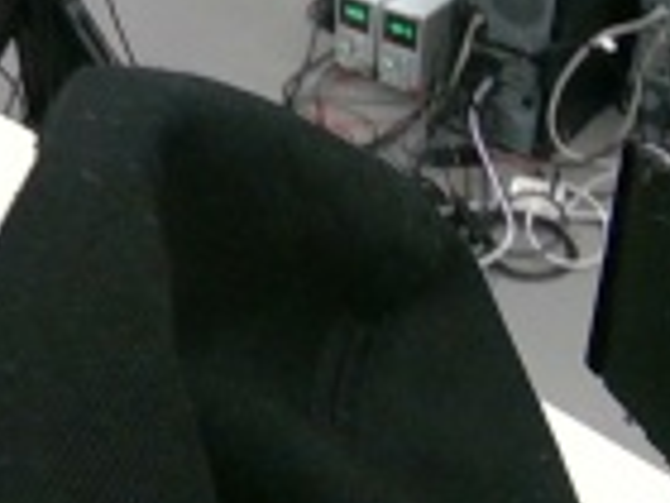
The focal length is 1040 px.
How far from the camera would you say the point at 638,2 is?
1.676m

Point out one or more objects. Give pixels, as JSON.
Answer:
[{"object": "crown", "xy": [198, 423]}]

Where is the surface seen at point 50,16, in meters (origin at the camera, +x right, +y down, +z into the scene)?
(-0.420, -0.351, 1.498)

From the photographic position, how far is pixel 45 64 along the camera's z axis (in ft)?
5.065

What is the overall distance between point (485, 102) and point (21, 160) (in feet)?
3.820

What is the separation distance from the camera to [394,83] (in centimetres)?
184.2

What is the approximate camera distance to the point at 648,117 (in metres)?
1.783

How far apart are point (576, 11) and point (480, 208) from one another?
1.012 feet

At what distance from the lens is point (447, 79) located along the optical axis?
1.682 meters

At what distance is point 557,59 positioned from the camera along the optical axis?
161.1 cm

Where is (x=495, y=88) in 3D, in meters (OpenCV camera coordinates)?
(0.232, -0.250, 1.676)

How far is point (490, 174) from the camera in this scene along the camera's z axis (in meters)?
1.680

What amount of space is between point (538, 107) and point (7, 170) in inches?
45.29

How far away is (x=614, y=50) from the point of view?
1651 millimetres
